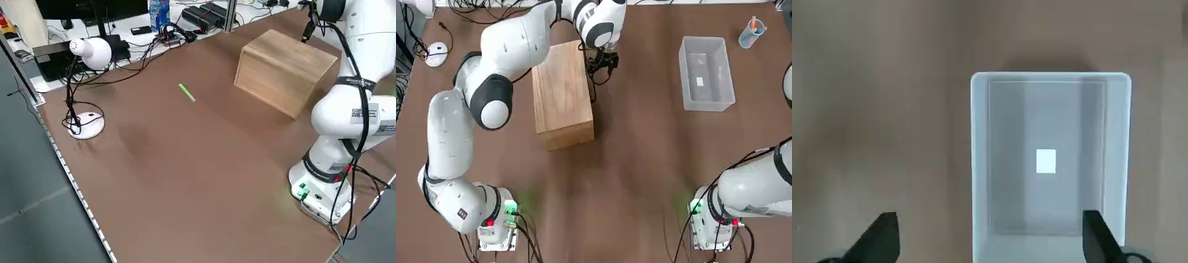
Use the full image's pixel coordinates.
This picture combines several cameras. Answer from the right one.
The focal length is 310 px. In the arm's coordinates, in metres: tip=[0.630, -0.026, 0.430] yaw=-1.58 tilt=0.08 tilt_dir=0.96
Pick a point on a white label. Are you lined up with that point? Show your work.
White label: at (1045, 161)
Spot straight below the gripper: (1021, 116)
Gap right in the image ≈ 0.046 m
Gap up in the image ≈ -0.083 m
Image right, in the arm's axes = (cos(yaw), sin(yaw)) = (cos(-1.58), sin(-1.58)) = (-0.009, -1.000)
Image up, in the arm's axes = (-sin(yaw), cos(yaw)) = (1.000, -0.009)
Move = gap right * image right + gap up * image up = 0.046 * (-0.009, -1.000) + (-0.083) * (1.000, -0.009) = (-0.083, -0.045) m
Goal = tip + move = (0.630, -0.026) + (-0.083, -0.045) = (0.547, -0.071) m
Distance to move = sqrt((-0.083)^2 + (-0.045)^2) = 0.094 m
Lined up (within 0.02 m)? 0.094 >= 0.02, so no
